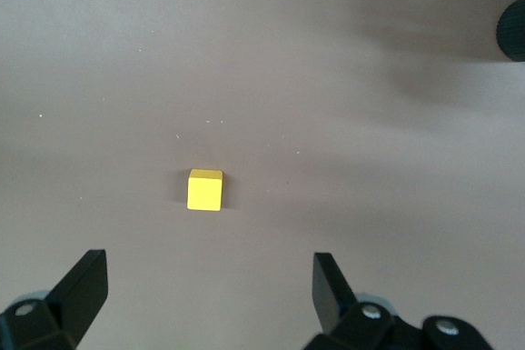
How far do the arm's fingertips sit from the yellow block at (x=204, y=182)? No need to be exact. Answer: 36 centimetres
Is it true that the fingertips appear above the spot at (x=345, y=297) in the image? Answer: yes
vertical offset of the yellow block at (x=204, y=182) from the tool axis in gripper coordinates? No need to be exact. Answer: 5 centimetres down
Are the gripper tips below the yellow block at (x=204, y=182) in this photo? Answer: yes
